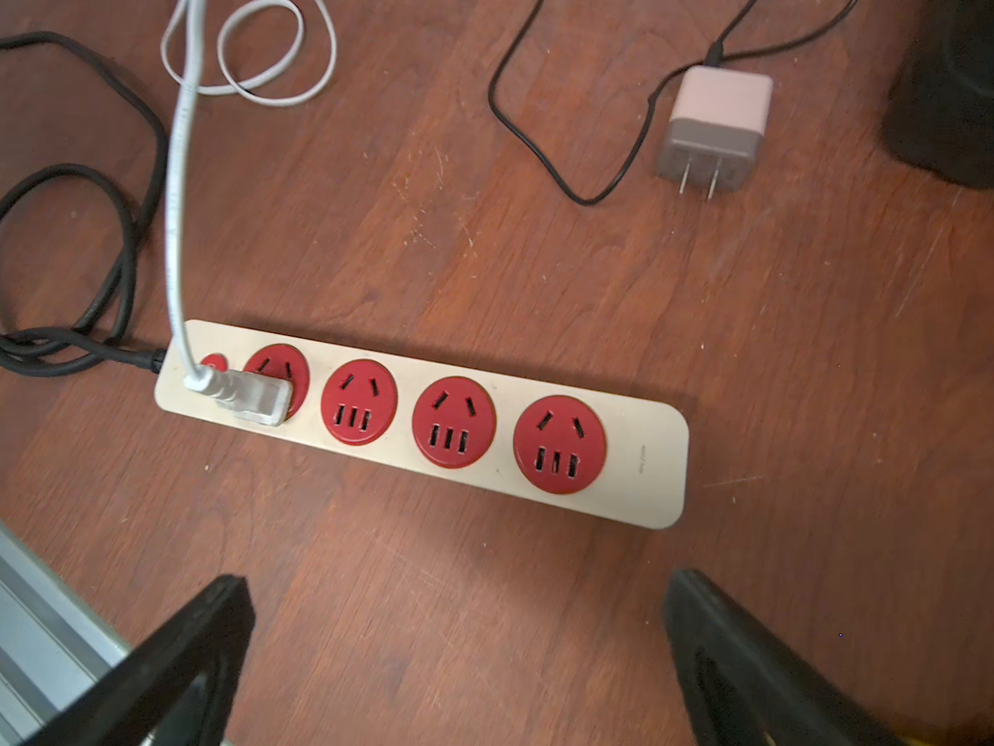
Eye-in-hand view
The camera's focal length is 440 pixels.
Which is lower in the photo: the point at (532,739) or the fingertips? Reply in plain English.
The point at (532,739) is lower in the photo.
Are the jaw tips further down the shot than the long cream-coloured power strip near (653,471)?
Yes.
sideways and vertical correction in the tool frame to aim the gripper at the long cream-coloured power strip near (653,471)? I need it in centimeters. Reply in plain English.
The alignment correction needed for the long cream-coloured power strip near (653,471) in the gripper's own frame is 7.2 cm right and 2.4 cm down.
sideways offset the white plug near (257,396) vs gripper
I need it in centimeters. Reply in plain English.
Lining my fingers up with the white plug near (257,396) takes a sideways move of 8.8 cm left.
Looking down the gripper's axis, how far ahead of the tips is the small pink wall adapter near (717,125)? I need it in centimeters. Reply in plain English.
Along the tool axis, the small pink wall adapter near (717,125) sits beyond the tool tip by 16.2 cm.
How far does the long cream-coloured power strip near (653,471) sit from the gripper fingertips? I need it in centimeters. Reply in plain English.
The long cream-coloured power strip near (653,471) sits 10.2 cm from the gripper's fingertips.
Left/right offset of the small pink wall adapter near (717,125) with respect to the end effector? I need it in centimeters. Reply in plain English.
Lining my fingers up with the small pink wall adapter near (717,125) takes a sideways move of 11.6 cm right.
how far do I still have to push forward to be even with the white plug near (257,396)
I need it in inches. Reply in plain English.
Measured along the approach axis, the fingertips are short of the white plug near (257,396) by 3.7 in.
